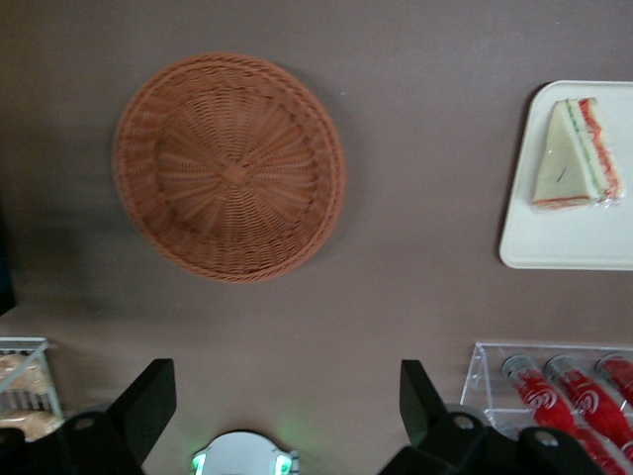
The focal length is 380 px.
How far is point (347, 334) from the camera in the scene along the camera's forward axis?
2.106ft

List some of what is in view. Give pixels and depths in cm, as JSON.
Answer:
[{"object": "basket", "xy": [229, 166], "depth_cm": 52.3}]

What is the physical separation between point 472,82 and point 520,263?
0.915 feet

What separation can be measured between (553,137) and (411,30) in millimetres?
234

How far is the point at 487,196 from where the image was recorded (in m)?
0.551

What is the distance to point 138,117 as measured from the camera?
1.544 ft

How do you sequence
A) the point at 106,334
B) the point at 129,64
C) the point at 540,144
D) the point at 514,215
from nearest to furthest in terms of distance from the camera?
the point at 129,64
the point at 540,144
the point at 514,215
the point at 106,334

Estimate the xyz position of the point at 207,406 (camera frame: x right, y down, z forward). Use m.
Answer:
(-0.206, 0.301, 0.703)

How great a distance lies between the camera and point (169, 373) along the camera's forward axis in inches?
5.66

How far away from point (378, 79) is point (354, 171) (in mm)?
122

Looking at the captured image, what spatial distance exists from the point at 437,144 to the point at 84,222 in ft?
1.711

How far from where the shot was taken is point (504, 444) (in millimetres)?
103

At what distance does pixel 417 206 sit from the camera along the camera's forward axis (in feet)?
1.825

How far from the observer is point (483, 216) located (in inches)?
22.13

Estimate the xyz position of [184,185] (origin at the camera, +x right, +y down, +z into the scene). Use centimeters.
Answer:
(-18.8, -8.0, 53.6)

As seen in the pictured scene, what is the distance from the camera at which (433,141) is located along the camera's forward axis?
521 mm

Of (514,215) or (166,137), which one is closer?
(166,137)

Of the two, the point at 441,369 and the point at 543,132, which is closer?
the point at 543,132
